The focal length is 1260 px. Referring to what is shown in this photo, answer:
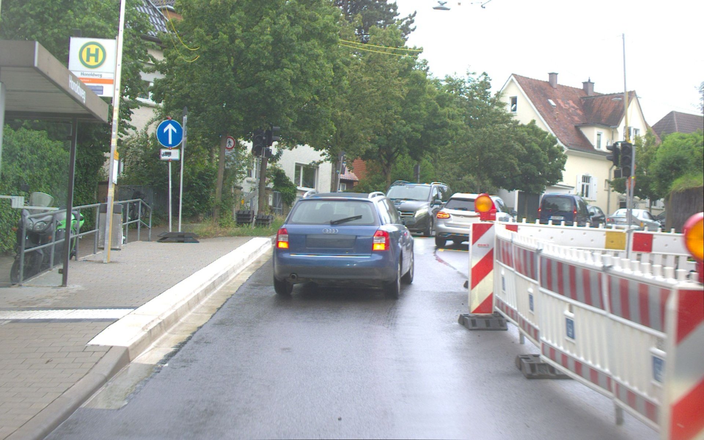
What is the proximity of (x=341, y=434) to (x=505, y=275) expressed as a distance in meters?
6.31

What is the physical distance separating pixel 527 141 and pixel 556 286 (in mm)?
55813

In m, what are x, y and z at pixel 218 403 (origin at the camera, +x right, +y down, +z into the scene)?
(-0.96, 1.37, 9.22)

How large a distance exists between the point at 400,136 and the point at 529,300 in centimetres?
4370

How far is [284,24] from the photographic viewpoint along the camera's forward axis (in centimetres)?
3271

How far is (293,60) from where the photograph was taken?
104 ft

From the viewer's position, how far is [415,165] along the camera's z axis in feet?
219

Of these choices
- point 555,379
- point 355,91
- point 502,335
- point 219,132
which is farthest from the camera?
point 355,91

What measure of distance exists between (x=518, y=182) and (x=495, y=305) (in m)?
56.0

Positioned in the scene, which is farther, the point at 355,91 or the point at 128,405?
the point at 355,91

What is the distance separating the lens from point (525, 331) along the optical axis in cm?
1243

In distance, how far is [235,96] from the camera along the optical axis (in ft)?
106

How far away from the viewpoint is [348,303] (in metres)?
16.5

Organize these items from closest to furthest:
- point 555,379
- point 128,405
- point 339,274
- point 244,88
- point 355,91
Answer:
point 128,405, point 555,379, point 339,274, point 244,88, point 355,91

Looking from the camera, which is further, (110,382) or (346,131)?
(346,131)

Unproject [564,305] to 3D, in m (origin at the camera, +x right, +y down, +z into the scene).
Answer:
(1.67, 0.69, 9.78)

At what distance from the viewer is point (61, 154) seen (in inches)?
1031

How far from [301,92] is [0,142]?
19886mm

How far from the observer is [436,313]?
49.5 feet

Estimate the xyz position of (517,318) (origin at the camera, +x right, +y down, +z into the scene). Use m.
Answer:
(1.80, 1.10, 13.50)

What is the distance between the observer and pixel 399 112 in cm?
5089

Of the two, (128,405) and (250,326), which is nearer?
(128,405)

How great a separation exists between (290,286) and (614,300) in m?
8.89
